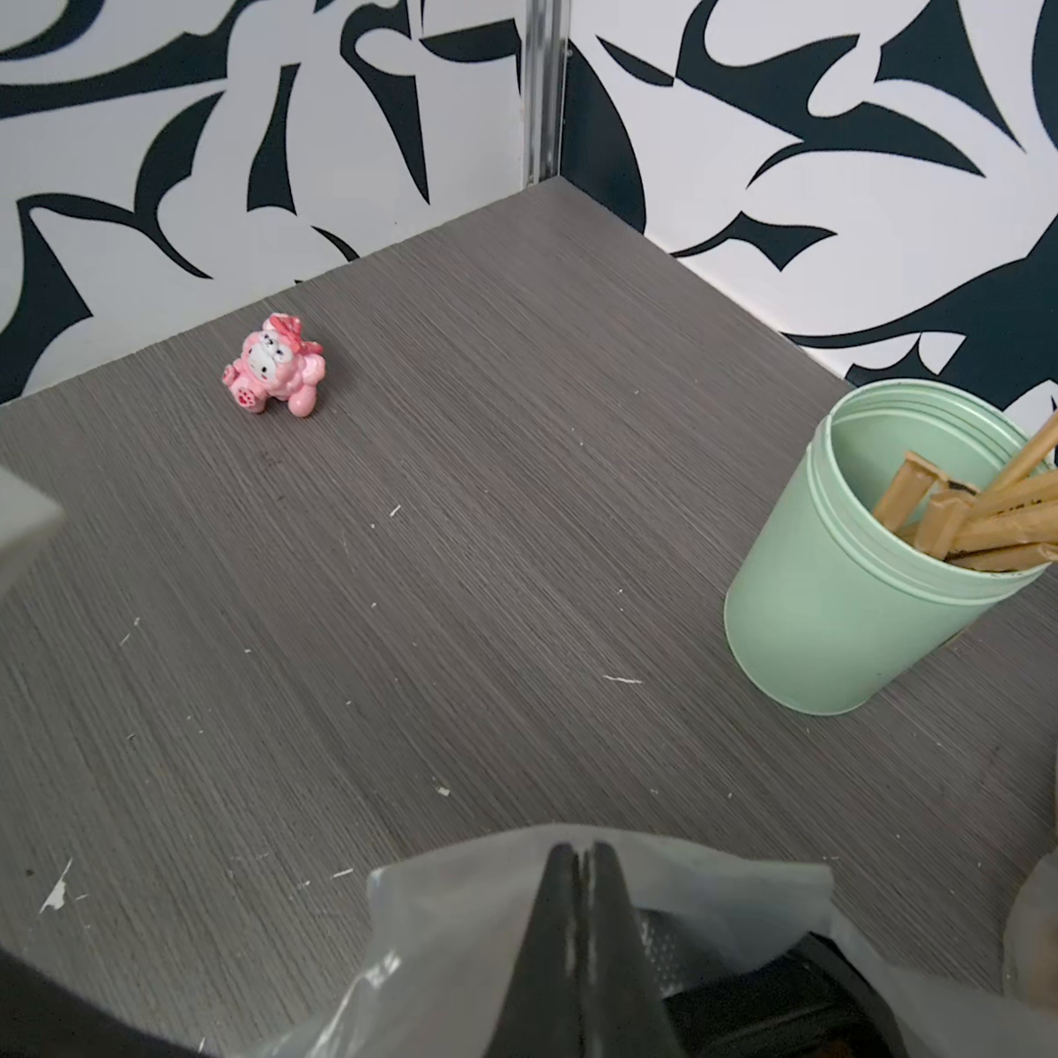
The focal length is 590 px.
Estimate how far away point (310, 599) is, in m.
0.363
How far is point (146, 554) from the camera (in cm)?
36.9
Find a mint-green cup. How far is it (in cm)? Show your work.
Location: (840, 604)
Endpoints: (808, 446), (946, 639)
Apparent size = sqrt((946 - 808)^2 + (639 - 446)^2) = 237 px
Real size: about 10.1 cm
Distance from the camera = focal length * real size / apparent size = 590 * 10.1 / 237 = 25.1 cm
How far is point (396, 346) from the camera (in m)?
0.486
